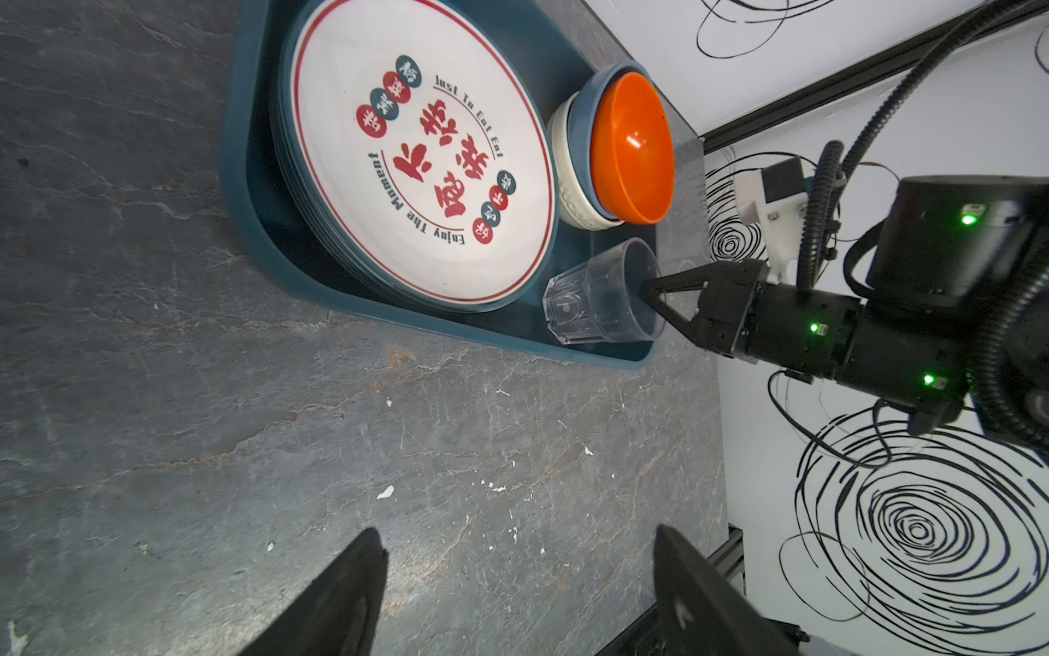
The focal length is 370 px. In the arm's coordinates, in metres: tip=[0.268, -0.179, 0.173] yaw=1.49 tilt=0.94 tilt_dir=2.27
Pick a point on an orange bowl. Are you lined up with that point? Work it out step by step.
Orange bowl: pixel (631, 144)
Spot straight below the gripper: (315, 460)
Error right in the image ≈ 0.224 m
Error up in the image ≈ 0.245 m
Image right, in the arm's axes = (cos(yaw), sin(yaw)) = (cos(1.49), sin(1.49)) = (0.081, 0.997)
Image up, in the arm's axes = (-sin(yaw), cos(yaw)) = (-0.997, 0.081)
Move = error right × image right + error up × image up = 0.224 × (0.081, 0.997) + 0.245 × (-0.997, 0.081) = (-0.226, 0.243) m
Goal = tip + move = (0.268, -0.179) + (-0.226, 0.243) = (0.042, 0.064) m
Length of the move = √((-0.226)² + 0.243²) = 0.332 m
Lined up (within 0.02 m)? 0.332 ≥ 0.02, so no
